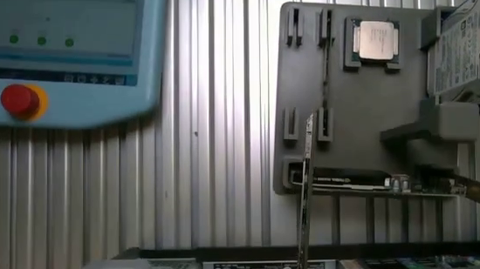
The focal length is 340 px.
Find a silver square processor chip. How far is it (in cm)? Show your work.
Position in the image: (376, 38)
Endpoints: (355, 39), (397, 41)
Span in pixels = √((397 - 355)² + (41 - 39)²) = 42 px
True span ≈ 4.7 cm
Distance = focal length × true span / span in pixels = 340 × 4.7 / 42 = 38.0 cm
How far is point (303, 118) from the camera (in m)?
0.382
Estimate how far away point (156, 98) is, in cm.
35.6
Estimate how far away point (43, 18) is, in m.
0.356
